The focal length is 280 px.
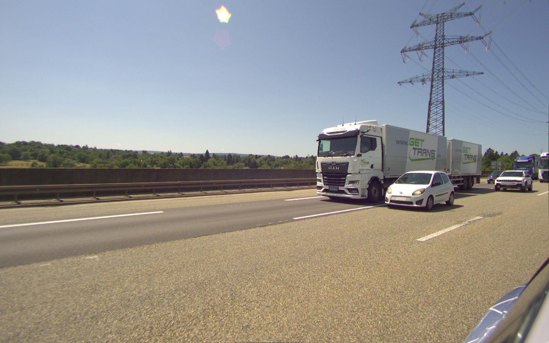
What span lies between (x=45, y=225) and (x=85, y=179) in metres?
6.77

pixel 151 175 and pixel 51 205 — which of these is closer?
pixel 51 205

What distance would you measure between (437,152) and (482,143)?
9.77 m

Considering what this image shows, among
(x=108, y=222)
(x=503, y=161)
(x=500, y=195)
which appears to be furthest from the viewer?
(x=503, y=161)

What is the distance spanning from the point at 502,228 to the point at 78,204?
14.4 metres

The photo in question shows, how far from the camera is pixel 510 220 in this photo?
8246mm

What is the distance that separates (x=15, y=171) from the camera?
1186 centimetres

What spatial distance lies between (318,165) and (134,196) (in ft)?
29.9

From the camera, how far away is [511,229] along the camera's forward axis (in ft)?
23.1

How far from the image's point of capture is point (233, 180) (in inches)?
685

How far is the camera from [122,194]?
1445 cm

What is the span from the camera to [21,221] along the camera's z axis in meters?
8.08

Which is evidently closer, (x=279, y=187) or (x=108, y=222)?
(x=108, y=222)

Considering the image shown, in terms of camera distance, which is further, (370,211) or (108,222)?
(370,211)

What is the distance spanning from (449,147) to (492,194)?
388 cm

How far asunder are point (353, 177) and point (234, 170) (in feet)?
28.9

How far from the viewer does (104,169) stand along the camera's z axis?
13951 millimetres

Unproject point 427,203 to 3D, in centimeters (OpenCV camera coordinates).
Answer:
(576, 126, 1042)

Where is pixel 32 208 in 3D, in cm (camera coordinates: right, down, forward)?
(-882, 144, 1051)

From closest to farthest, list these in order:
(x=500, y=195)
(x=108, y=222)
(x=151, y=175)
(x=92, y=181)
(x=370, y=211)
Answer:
1. (x=108, y=222)
2. (x=370, y=211)
3. (x=92, y=181)
4. (x=151, y=175)
5. (x=500, y=195)

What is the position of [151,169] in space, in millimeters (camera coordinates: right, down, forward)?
(-6475, 94, 15411)

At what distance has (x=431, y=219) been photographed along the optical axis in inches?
334

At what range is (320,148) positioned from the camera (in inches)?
551
